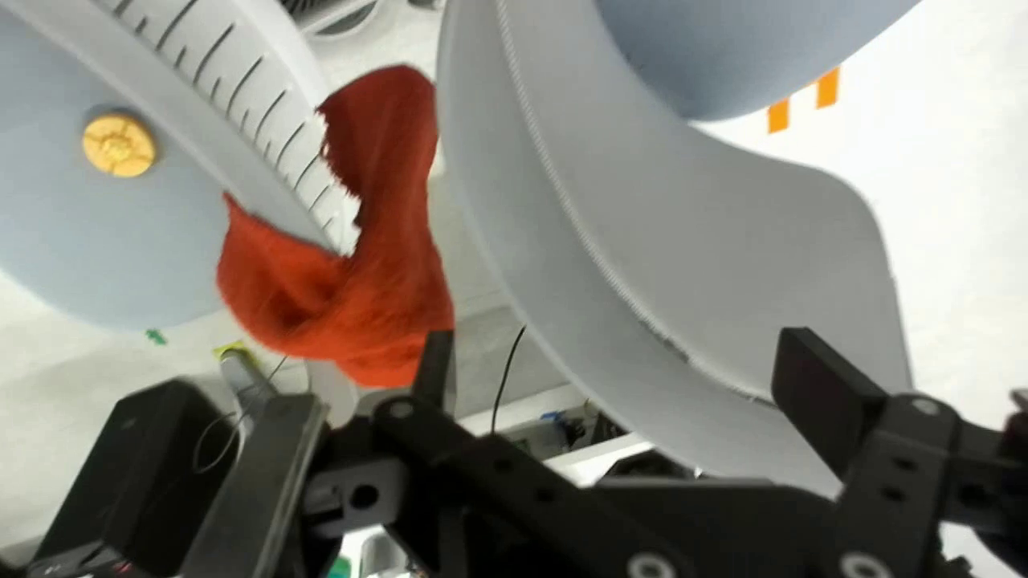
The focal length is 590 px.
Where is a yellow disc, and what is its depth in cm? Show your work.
Position in the image: (119, 147)
Edges: (119, 113), (119, 176)
Apparent size = 176 − 113 = 63 px
Physical size ≈ 7.3 cm
Depth = focal length × physical size ÷ apparent size = 590 × 7.3 ÷ 63 = 68.4 cm
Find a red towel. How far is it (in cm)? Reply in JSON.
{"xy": [340, 307], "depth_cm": 32.5}
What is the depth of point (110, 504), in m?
1.194
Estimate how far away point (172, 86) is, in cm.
25.4
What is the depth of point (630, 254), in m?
0.307
